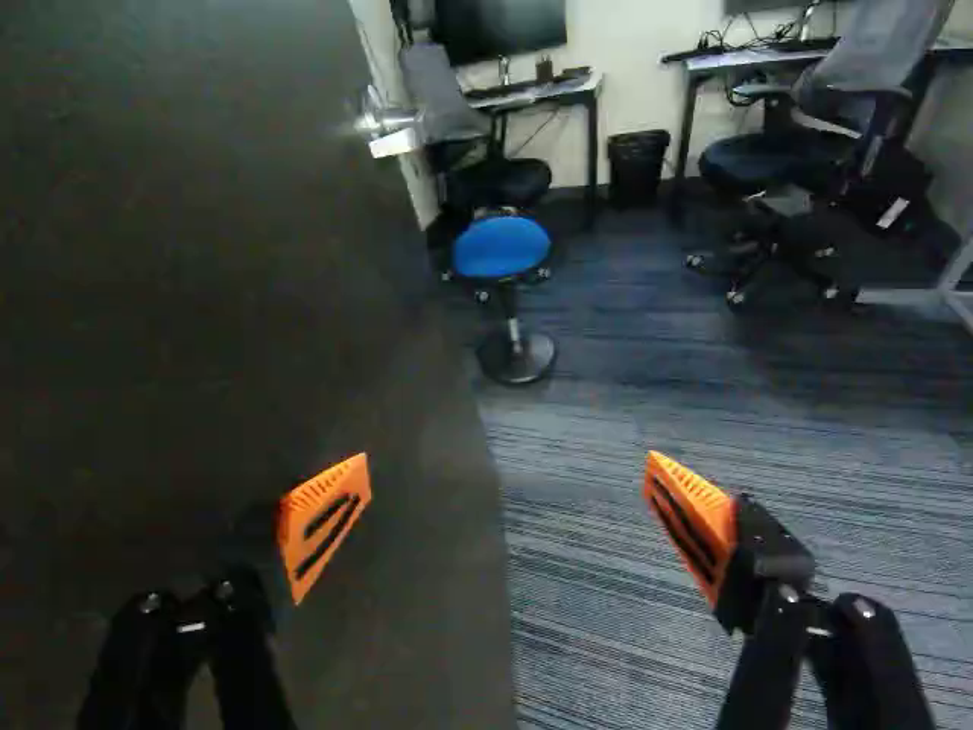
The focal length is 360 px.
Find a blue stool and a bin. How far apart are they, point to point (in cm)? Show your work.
Blue stool: at (502, 245), depth ≈ 113.7 cm
Bin: at (636, 161), depth ≈ 226.5 cm
Difference in the image plane ≈ 127.0 cm
Depth difference = 226.5 - 113.7 = 112.8 cm
Total distance = √(difference in the image plane² + depth difference²) = √(127.0² + 112.8²) = 169.9 cm
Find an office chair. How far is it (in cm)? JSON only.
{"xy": [762, 161], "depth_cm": 133.5}
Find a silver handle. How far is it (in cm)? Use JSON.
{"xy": [393, 130], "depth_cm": 33.0}
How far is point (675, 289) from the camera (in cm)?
174.0
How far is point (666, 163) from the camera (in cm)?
244.2
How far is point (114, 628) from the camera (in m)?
0.091
